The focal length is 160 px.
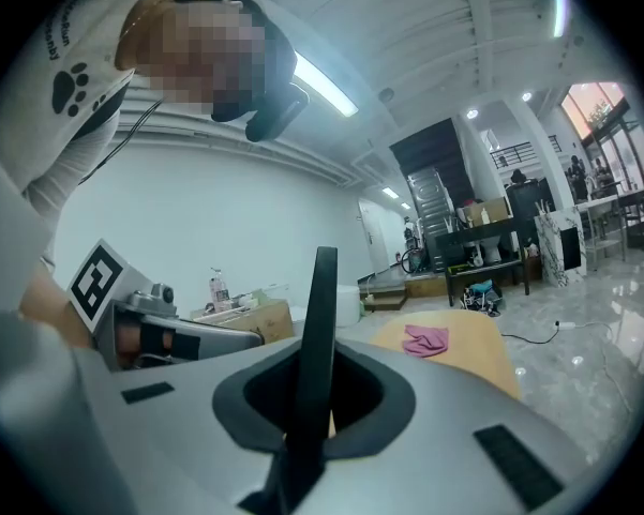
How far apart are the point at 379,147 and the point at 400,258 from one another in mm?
3892

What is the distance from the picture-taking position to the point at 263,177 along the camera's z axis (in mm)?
2053

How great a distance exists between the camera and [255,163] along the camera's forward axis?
2002mm

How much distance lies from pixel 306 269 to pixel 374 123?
8.338ft

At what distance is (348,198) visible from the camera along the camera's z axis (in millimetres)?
3718

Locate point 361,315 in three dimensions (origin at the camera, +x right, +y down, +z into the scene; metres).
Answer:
(0.545, 0.788, 2.110)

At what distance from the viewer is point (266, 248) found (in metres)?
1.86

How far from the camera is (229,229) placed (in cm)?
158.8

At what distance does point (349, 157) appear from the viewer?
2.99 meters

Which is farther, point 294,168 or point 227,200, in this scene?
point 294,168

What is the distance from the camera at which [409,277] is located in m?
2.51

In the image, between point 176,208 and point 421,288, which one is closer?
point 176,208

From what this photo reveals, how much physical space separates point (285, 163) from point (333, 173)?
125.1cm

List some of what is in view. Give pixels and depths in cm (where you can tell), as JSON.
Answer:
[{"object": "pink cloth", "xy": [427, 339], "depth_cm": 46.6}, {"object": "counter", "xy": [484, 358]}]

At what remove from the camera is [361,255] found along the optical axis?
3.55 metres

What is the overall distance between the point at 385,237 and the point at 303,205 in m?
3.27

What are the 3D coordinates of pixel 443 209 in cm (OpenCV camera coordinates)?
(183.0, -73.7, 210.0)

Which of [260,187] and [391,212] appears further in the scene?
[391,212]
